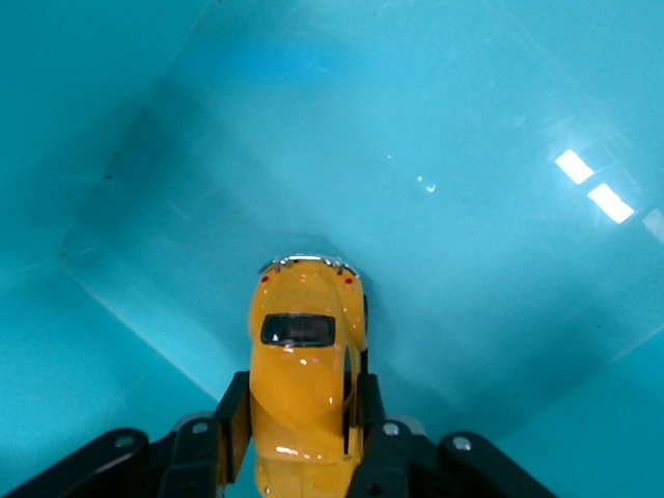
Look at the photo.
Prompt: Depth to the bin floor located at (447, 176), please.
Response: Its depth is about 15.8cm.

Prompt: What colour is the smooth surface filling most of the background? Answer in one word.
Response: Turquoise

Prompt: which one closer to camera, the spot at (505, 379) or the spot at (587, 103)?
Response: The spot at (587, 103) is nearer the lens.

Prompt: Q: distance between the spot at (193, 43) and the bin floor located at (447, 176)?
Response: About 11.5cm.

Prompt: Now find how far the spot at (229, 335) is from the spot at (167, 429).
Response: Approximately 4.8cm.

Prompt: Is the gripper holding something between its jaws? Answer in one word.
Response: Yes

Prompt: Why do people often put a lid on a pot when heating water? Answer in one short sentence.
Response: The lid keeps heat in so the water boils sooner.

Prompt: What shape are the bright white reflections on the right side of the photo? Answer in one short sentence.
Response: They are roughly rectangular.

